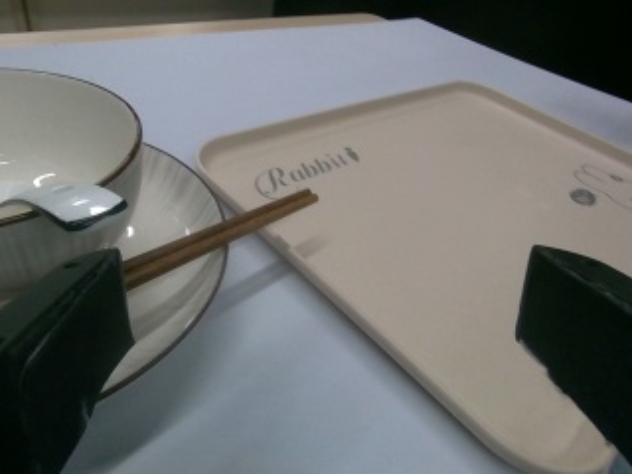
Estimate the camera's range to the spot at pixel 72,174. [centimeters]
Its depth is about 18.6 centimeters.
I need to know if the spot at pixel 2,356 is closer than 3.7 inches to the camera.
Yep
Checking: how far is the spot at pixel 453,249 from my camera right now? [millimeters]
About 272 millimeters from the camera.
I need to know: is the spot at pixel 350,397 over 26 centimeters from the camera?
Nope
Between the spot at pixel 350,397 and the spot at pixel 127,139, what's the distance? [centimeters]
~14.3 centimeters
